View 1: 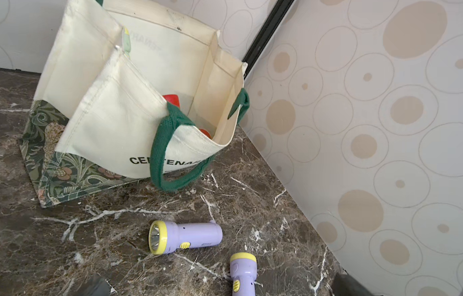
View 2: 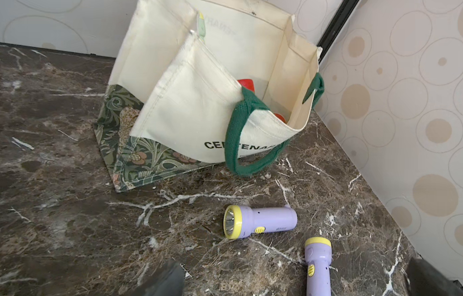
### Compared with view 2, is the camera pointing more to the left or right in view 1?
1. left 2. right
2

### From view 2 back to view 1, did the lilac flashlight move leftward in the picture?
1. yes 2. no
1

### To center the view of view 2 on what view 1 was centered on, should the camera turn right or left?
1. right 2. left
1

